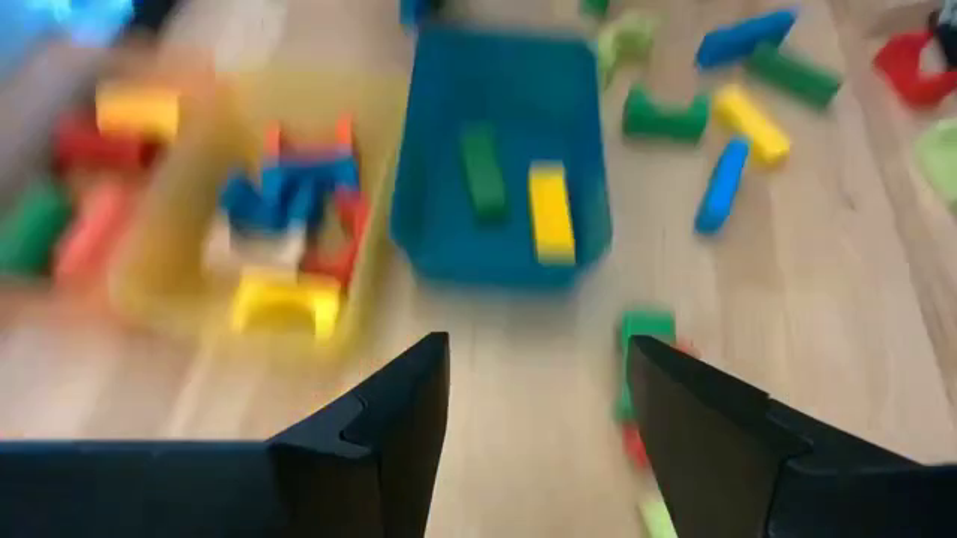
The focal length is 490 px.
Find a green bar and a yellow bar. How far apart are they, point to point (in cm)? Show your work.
Green bar: at (479, 171), depth ~ 34.9 cm
Yellow bar: at (552, 209), depth ~ 33.3 cm
Offset across the image ~ 5.9 cm
Depth offset = 34.9 - 33.3 = 1.6 cm
Distance = sqrt(offset across the image**2 + depth offset**2) = sqrt(5.9**2 + 1.6**2) = 6.1 cm
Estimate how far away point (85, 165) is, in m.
0.346
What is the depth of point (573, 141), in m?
0.373
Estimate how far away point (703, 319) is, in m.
0.320
